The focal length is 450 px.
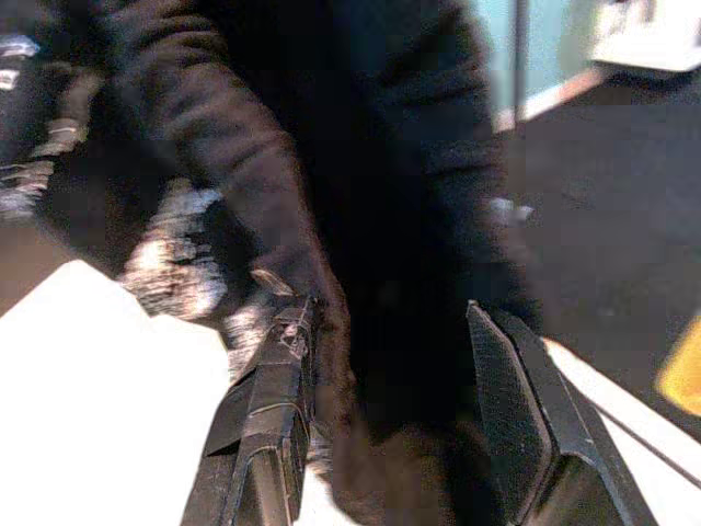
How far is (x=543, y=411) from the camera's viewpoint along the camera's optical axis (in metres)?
0.07

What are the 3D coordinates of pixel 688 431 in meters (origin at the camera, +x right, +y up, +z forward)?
(0.567, -0.302, 0.742)

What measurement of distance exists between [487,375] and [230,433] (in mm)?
54

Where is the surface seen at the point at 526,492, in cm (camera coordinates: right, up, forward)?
(2.8, -3.9, 7.1)

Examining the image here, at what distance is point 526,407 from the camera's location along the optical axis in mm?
74

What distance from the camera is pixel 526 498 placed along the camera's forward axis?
0.07 m

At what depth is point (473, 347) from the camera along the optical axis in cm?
10.2

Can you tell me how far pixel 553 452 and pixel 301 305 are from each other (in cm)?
5.8

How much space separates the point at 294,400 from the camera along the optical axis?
7.3 cm

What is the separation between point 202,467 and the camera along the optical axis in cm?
6.5

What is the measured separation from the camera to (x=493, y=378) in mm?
89

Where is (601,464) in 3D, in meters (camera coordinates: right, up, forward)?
(0.036, -0.030, 0.063)

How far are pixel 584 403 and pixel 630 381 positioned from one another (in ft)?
3.03

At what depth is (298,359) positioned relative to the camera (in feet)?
0.27

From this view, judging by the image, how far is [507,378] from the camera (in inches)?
3.26
